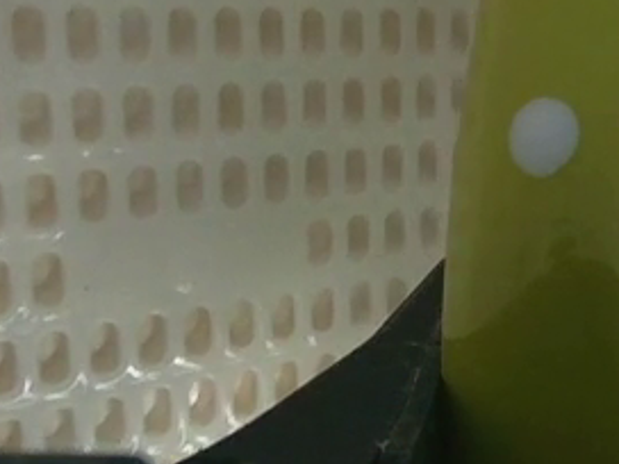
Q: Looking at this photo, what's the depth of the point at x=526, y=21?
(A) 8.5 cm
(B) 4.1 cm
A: A
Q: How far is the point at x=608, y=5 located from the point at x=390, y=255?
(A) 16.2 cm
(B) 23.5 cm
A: A
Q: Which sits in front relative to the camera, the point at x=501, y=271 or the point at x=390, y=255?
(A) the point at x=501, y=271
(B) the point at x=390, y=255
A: A
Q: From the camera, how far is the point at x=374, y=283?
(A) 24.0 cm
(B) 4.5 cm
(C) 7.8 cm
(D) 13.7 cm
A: A
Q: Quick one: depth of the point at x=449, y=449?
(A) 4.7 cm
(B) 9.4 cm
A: B
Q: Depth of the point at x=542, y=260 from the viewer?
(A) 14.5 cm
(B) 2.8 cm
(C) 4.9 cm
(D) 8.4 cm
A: D
